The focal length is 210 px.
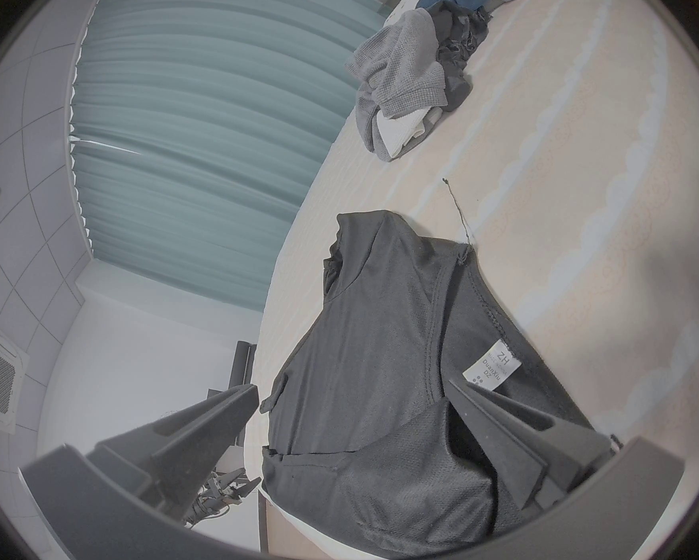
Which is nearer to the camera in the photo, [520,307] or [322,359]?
[520,307]

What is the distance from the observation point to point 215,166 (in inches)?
49.68

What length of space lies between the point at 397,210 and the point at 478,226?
123 millimetres

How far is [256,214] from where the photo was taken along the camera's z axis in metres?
1.611

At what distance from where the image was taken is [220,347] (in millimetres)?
2141

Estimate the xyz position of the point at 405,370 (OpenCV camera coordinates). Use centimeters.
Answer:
(4.7, 7.5, 15.9)

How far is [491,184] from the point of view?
136 millimetres

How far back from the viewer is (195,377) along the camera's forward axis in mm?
1855

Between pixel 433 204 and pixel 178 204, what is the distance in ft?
6.766

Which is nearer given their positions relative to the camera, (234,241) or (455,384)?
(455,384)

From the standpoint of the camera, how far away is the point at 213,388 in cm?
189.3

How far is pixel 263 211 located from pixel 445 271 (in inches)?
69.00

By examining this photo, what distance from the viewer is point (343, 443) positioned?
0.193 m

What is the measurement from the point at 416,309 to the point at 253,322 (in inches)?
106.87

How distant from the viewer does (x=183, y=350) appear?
6.263 feet

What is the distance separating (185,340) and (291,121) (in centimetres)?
248.2

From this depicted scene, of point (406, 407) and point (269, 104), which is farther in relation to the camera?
point (269, 104)

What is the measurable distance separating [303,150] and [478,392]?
159.8 centimetres

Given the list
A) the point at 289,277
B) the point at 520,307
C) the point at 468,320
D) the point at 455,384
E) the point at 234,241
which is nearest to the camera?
the point at 455,384

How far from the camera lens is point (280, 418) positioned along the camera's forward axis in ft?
1.380

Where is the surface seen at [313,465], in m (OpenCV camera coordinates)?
(-0.046, 0.241, 0.209)

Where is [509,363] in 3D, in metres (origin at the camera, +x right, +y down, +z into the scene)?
(0.091, 0.047, 0.094)

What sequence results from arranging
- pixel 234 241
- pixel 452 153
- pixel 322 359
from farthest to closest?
pixel 234 241 → pixel 322 359 → pixel 452 153
